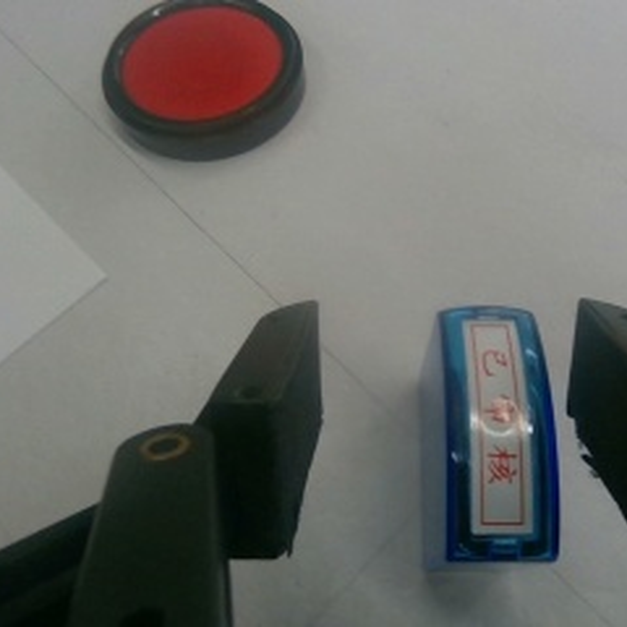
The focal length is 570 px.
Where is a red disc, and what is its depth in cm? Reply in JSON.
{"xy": [202, 58], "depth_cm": 19.7}
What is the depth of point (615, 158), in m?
0.193
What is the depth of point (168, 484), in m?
0.062
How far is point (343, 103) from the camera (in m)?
0.203
